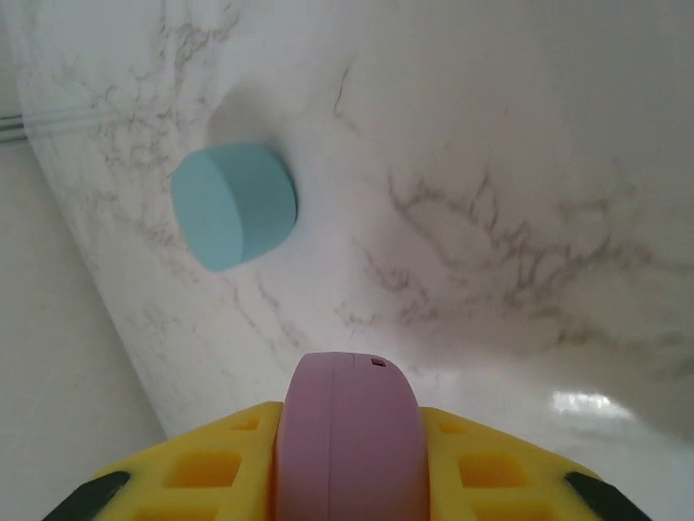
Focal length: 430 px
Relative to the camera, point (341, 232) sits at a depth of 13.2 cm.
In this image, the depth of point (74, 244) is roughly 71.4 cm.
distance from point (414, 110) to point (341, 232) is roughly 4.8 cm
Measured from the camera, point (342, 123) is 11.4 cm away.
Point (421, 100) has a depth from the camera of 9.3 cm.
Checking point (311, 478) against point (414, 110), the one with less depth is point (311, 478).
